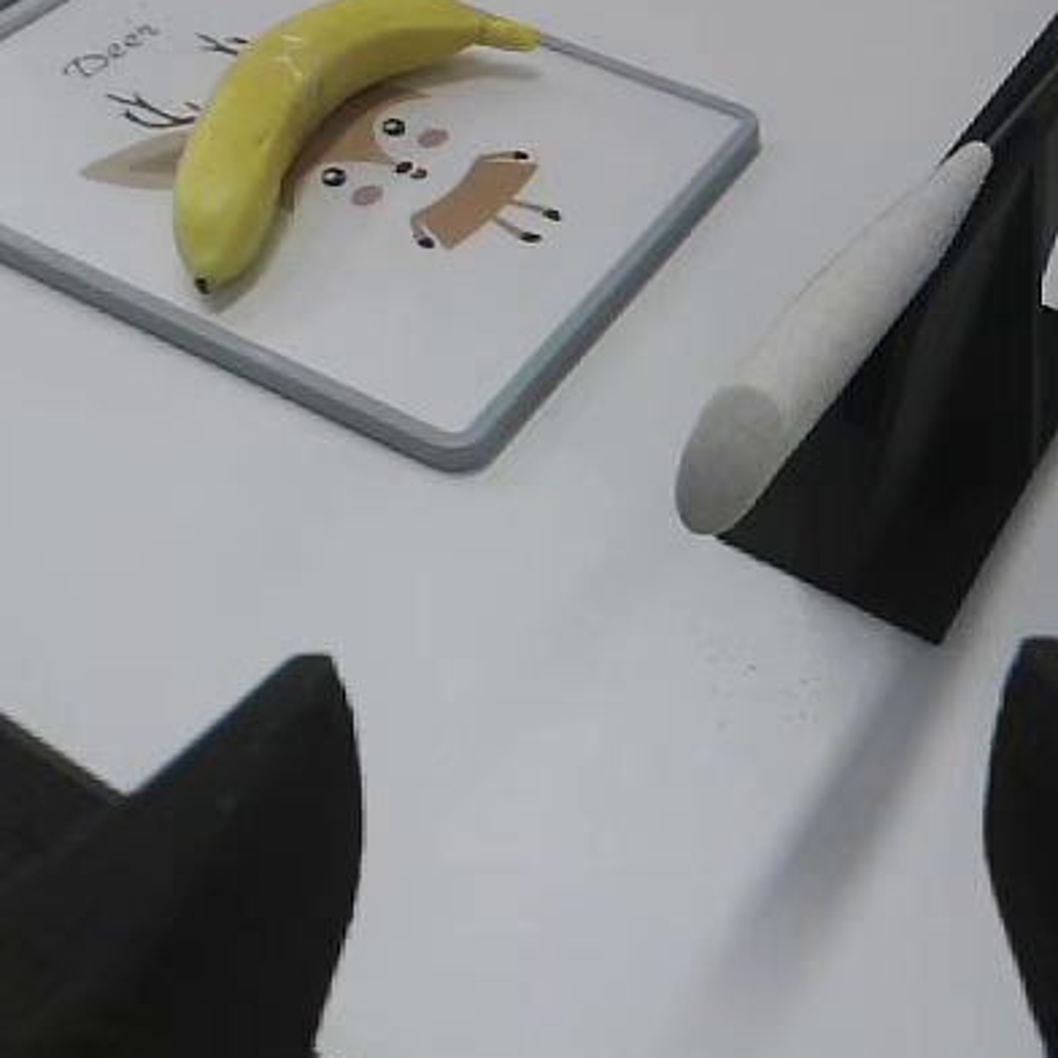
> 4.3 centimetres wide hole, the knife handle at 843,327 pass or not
Yep
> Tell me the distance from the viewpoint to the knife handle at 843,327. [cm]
27.5 centimetres
